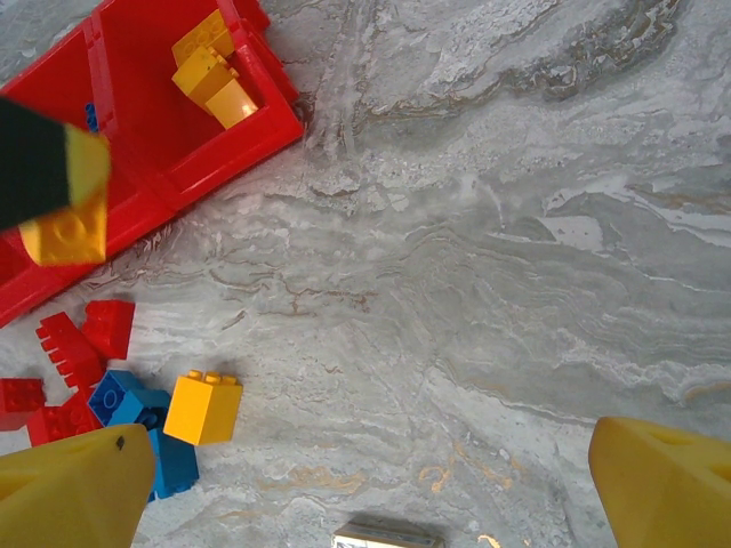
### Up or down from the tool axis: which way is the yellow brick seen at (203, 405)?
Down.

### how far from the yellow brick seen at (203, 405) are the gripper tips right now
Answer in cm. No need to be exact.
23 centimeters.

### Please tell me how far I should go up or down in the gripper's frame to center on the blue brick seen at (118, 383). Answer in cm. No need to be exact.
14 centimeters down.

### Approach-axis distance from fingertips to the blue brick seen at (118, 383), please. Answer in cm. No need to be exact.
20 centimeters.

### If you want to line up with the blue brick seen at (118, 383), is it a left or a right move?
Left.

